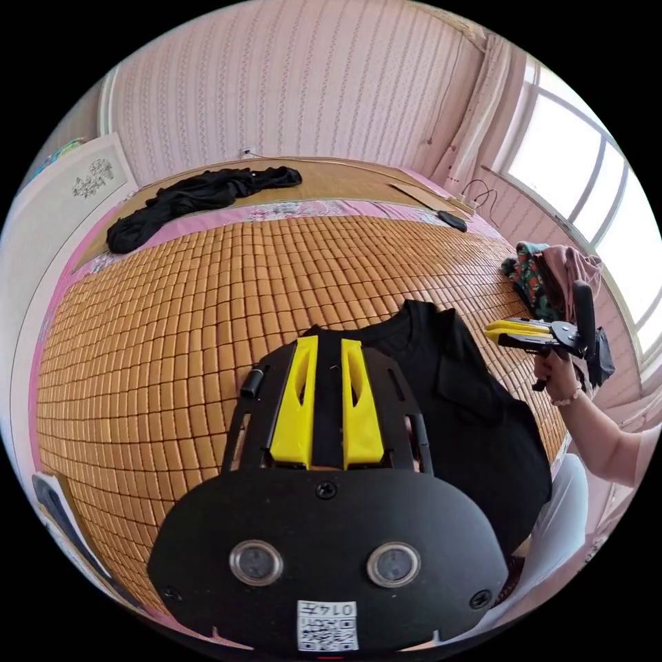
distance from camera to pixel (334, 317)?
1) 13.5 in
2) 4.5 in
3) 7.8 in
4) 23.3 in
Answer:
1
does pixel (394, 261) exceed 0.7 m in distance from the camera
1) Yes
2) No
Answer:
2
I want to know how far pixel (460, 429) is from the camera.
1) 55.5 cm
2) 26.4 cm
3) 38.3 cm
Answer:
2
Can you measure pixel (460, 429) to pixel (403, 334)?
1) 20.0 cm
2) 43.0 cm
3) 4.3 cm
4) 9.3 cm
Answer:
1
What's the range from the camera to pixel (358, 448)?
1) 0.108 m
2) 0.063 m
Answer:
2
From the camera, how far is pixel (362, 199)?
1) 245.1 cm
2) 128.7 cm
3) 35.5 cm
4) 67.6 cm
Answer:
4
